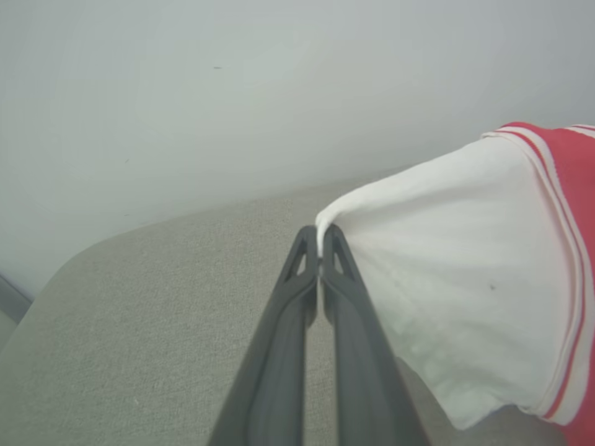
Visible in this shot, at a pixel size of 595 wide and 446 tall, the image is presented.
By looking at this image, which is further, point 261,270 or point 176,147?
point 176,147

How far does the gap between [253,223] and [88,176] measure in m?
0.362

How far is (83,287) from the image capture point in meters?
0.391

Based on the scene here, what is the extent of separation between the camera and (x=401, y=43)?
46.7 centimetres

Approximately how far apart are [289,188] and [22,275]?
61.9 cm

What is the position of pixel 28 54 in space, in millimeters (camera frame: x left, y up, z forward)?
(388, 243, 445)

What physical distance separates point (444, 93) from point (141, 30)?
50.1 centimetres

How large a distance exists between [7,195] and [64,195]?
0.099 metres

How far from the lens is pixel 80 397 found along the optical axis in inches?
10.72

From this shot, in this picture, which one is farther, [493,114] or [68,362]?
[493,114]

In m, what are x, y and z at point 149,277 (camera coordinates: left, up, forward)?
(0.171, -0.063, 0.370)

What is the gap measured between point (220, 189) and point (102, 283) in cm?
27.2

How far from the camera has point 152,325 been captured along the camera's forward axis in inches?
12.27

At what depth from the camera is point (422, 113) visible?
0.542 meters

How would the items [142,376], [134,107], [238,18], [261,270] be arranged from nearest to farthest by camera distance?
[142,376]
[261,270]
[238,18]
[134,107]

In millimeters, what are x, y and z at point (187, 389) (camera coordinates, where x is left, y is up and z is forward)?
(87, -133, 251)

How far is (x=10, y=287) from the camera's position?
0.708m

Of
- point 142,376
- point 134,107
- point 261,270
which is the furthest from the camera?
point 134,107

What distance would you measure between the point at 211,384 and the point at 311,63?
458 millimetres

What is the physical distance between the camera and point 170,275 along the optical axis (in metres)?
0.363

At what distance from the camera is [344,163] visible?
59.2cm

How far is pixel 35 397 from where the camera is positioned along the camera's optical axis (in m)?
0.286

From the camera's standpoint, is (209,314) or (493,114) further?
(493,114)
